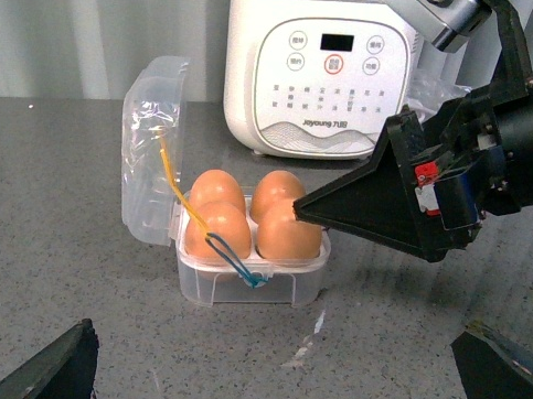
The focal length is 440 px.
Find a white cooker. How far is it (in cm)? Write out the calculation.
Position in the image: (326, 39)
Opposite edges: (227, 65), (414, 65)
Size in the image = 414 - 227 = 187 px
Actual size ≈ 19.1 cm
Distance = focal length · actual size / size in the image = 440 · 19.1 / 187 = 44.9 cm
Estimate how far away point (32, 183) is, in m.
0.435
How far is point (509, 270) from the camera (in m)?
0.344
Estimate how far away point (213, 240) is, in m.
0.264
